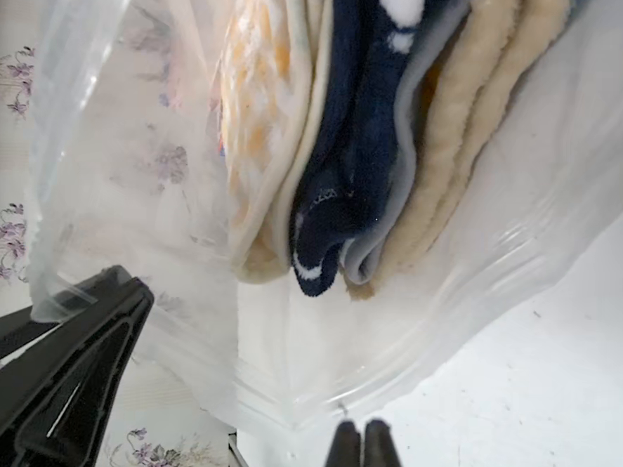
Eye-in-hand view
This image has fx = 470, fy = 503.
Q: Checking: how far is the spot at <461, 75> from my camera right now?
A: 15.8 cm
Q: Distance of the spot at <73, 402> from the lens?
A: 19.8 cm
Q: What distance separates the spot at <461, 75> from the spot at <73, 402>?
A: 18.5 cm
